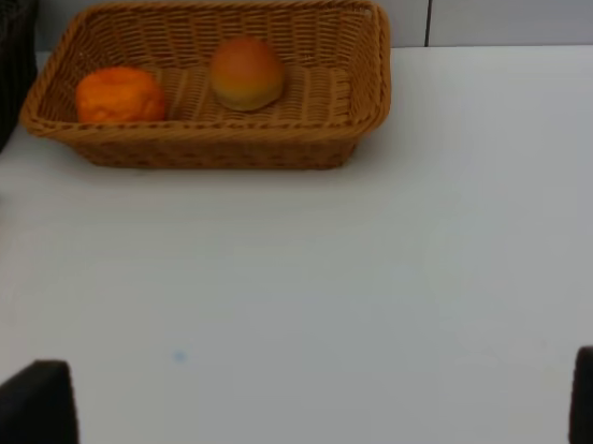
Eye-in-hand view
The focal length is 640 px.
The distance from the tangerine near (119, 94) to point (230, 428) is 27.7 centimeters.
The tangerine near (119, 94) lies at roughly 51.7 centimeters from the camera.
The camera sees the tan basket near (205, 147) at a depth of 51.2 centimeters.
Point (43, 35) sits 67.5 centimeters from the camera.
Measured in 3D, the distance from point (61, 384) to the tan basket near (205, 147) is 40.9 centimeters.
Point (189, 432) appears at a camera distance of 39.3 centimeters.
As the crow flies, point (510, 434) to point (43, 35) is 58.0 centimeters.
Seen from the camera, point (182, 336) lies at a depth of 44.1 centimeters.
